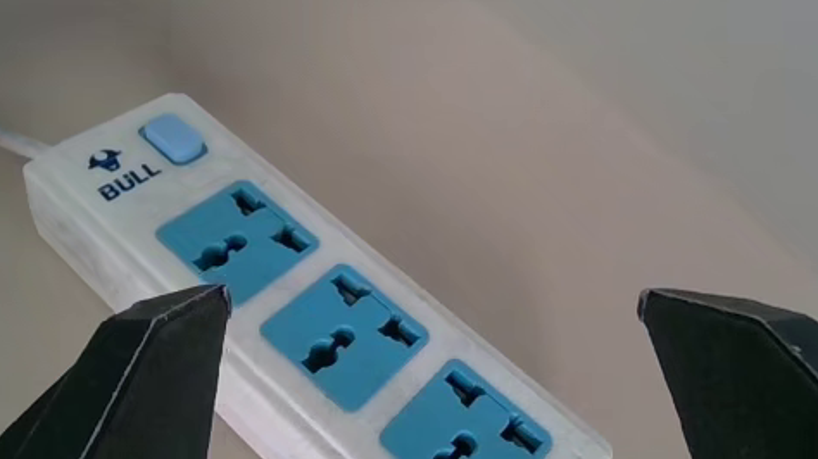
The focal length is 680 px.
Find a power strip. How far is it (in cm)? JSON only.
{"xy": [423, 446], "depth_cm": 17.4}
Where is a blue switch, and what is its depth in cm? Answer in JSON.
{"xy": [168, 133], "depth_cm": 21.6}
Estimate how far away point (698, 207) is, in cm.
31.3
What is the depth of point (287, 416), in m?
0.174
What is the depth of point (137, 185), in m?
0.201
